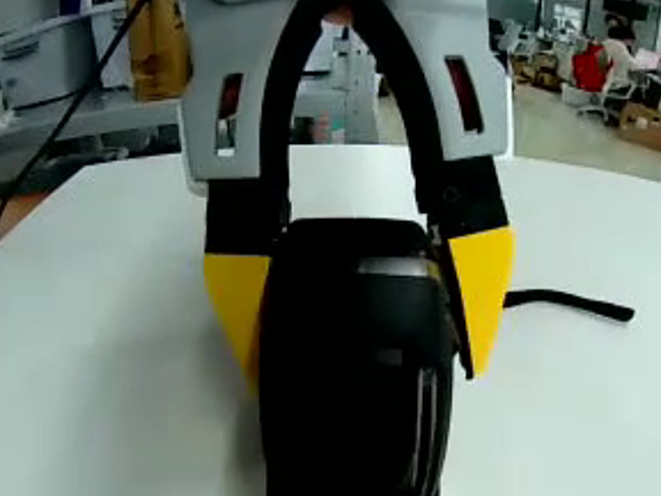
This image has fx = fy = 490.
Pixel <636, 42> is at a depth of 4.45 m.
Pixel <361, 205> and pixel <577, 99> are 5.07 m apart.
Seen from the camera, pixel <577, 99> lies at a depth of 4.45 m.
Between pixel <480, 24> and pixel <561, 19>, the one more in the foreground is pixel <480, 24>.
Between pixel <574, 65> and pixel <361, 205>, the one that lies farther from the camera is pixel <574, 65>.
From the viewpoint of this photo, pixel <549, 97> is 4.95 m away.
